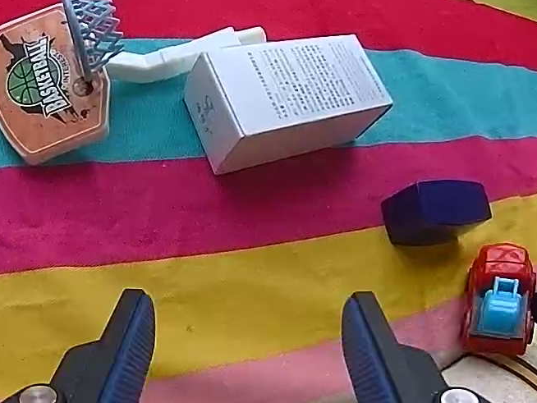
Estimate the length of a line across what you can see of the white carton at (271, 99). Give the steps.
Real span ≈ 8.9 cm
Opposite edges: (191, 118), (378, 74)
Span in pixels = √((378 − 191)² + (118 − 74)²) = 192 px
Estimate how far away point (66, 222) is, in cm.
18.4
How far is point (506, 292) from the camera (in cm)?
20.2
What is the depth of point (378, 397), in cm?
8.6
